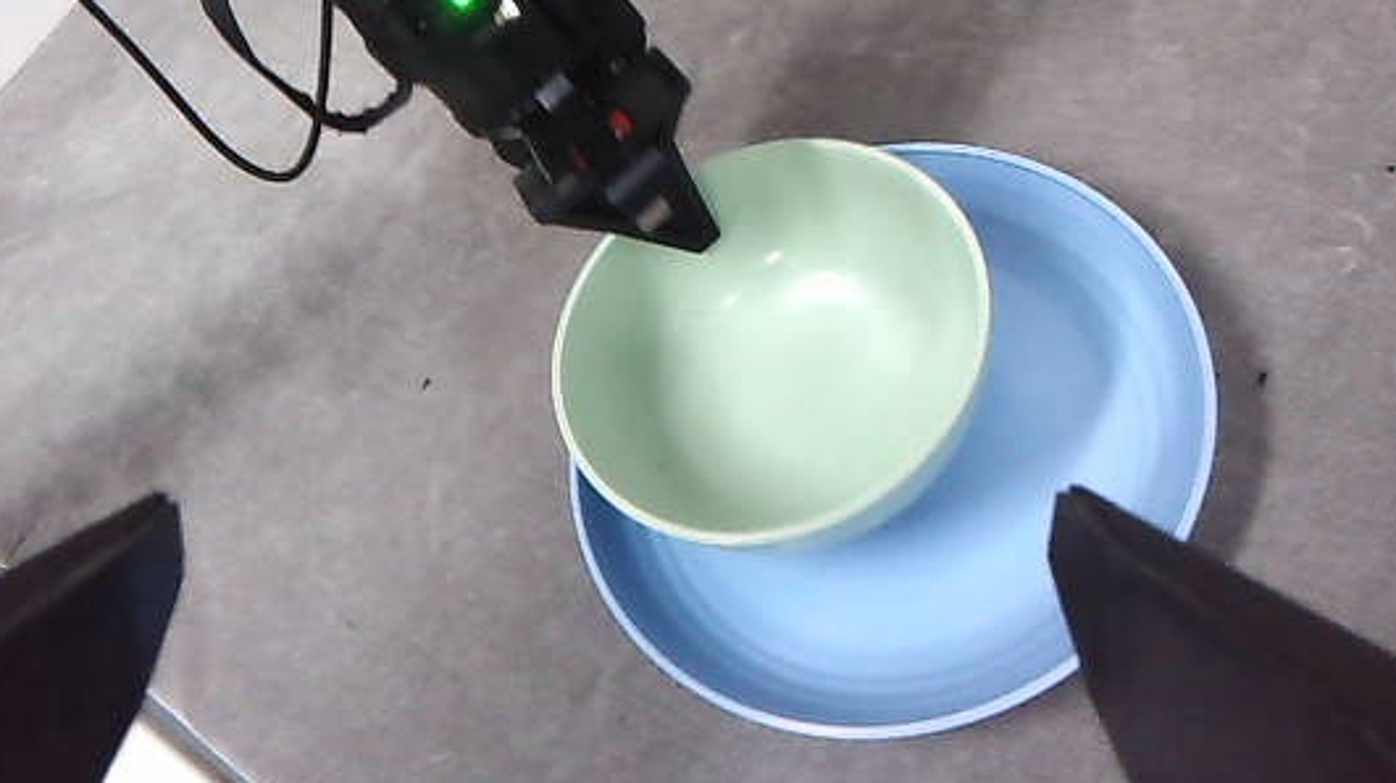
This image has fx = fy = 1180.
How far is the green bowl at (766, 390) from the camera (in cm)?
35.6
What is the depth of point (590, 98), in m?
0.337
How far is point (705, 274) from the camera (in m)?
0.405
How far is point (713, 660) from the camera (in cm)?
35.2
